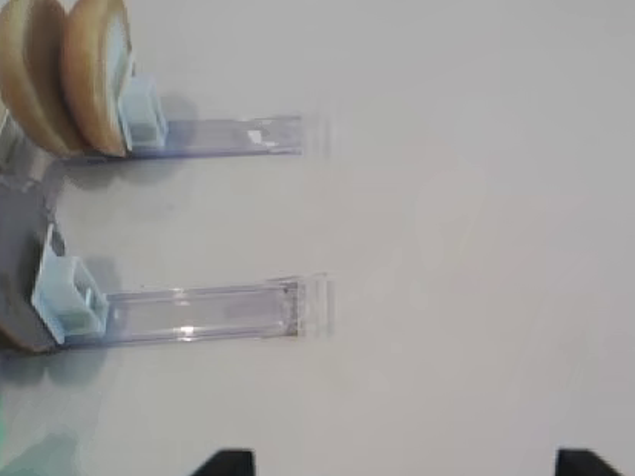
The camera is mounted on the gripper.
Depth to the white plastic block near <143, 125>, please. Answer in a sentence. The depth is 46.8 cm.
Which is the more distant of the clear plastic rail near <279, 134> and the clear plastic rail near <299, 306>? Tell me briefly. The clear plastic rail near <279, 134>.
